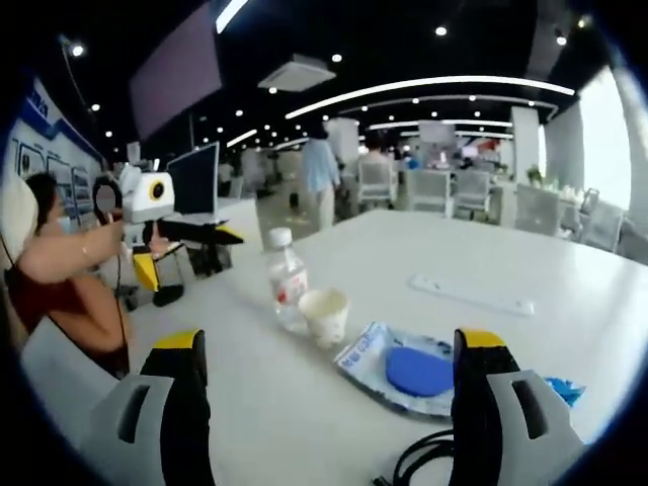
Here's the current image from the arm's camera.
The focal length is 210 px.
the surface at column 470, row 199 depth from viewpoint: 2.32m
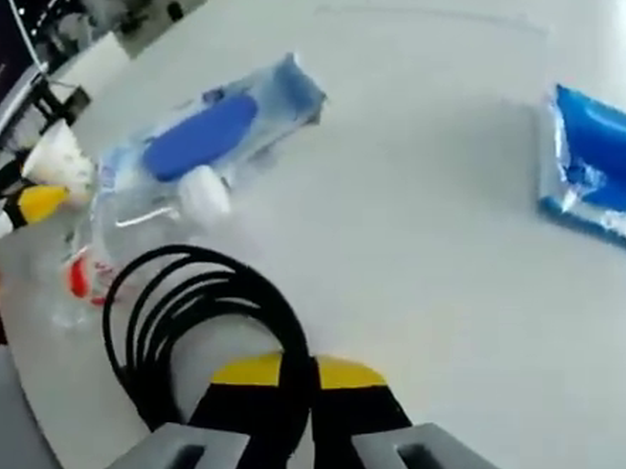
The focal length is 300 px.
the bottle at pixel column 125, row 223 depth from viewpoint: 0.14m
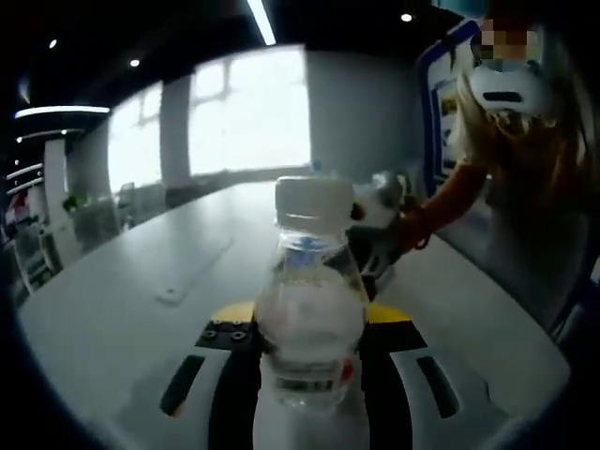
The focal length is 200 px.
the long flat strip at pixel column 192, row 273 depth from viewpoint: 0.35m
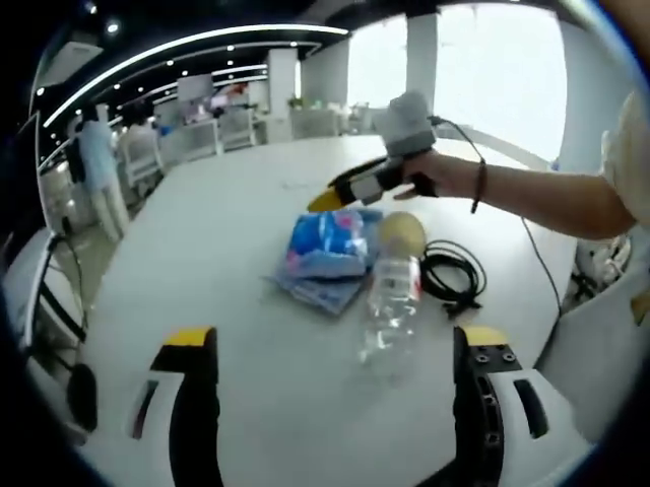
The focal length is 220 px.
the flat blue packet at pixel column 318, row 292 depth from viewpoint: 0.24m
